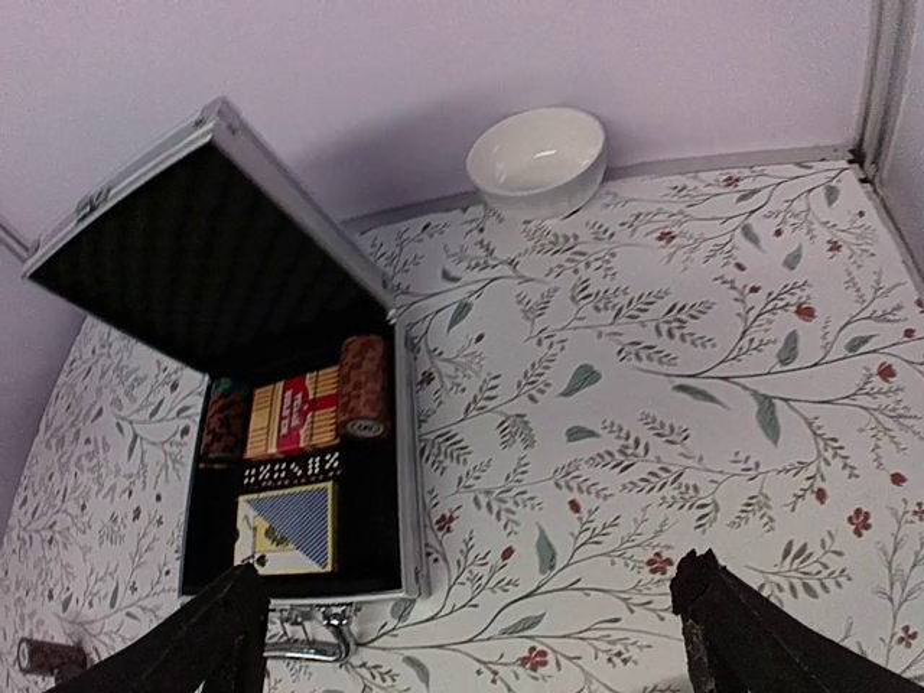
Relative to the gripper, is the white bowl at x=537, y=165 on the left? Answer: no
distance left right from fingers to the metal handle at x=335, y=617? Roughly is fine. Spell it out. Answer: eight centimetres left
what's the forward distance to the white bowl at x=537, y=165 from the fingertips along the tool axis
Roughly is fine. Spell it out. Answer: thirty-nine centimetres
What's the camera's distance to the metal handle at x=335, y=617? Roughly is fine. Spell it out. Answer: twenty-seven centimetres
